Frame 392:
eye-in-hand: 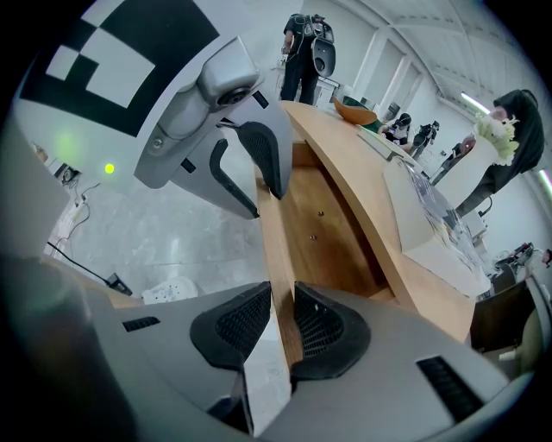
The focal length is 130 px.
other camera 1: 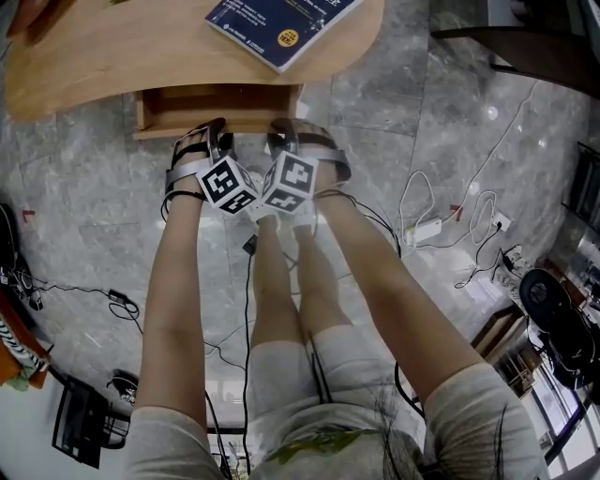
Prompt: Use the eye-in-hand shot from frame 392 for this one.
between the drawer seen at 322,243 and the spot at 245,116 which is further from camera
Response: the drawer seen at 322,243

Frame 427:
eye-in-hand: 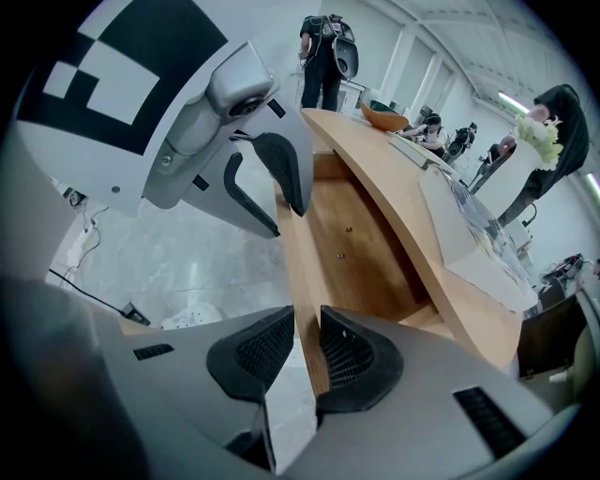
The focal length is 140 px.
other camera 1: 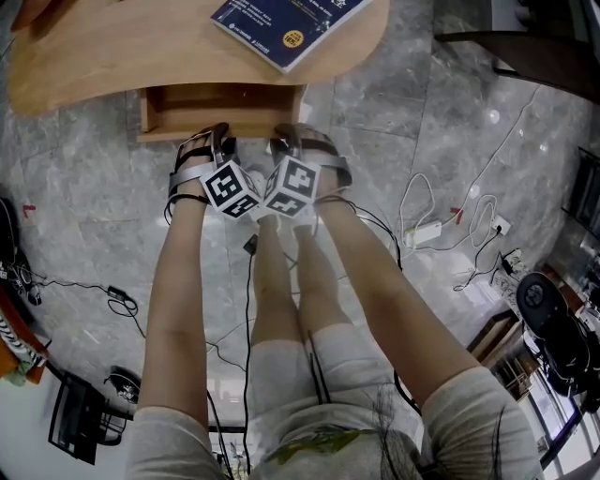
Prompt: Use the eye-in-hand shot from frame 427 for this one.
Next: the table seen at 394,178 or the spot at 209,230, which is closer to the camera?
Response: the table seen at 394,178

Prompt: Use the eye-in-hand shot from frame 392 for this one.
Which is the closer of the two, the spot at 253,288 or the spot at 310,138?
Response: the spot at 253,288

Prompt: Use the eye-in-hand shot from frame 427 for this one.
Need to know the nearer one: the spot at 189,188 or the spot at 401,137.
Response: the spot at 189,188

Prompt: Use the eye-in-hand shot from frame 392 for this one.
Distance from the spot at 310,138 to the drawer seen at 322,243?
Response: 0.190 m

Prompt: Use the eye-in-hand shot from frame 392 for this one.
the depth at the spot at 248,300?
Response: 0.075 m

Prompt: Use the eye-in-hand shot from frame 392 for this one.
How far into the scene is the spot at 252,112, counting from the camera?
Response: 0.075 m

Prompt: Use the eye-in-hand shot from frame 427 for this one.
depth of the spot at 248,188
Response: 0.760 m

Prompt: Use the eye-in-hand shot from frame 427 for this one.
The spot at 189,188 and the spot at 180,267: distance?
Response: 0.595 m

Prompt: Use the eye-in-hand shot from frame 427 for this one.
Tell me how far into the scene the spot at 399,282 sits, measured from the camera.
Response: 0.182 m

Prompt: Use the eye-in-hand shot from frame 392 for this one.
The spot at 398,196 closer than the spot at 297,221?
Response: yes

